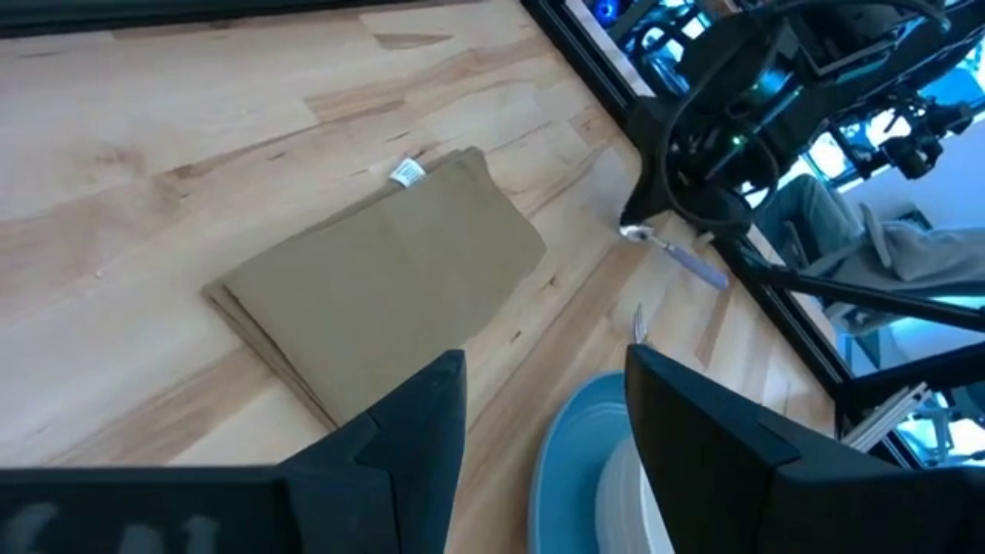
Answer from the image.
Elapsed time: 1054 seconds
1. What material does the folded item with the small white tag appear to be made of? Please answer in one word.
Fabric
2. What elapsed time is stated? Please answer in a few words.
1054 seconds
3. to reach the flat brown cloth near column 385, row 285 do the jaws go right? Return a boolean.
false
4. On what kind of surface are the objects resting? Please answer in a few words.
A light wooden tabletop
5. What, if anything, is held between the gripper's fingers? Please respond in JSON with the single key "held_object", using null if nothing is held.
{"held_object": null}
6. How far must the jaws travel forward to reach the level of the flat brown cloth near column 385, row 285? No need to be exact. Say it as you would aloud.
eight inches
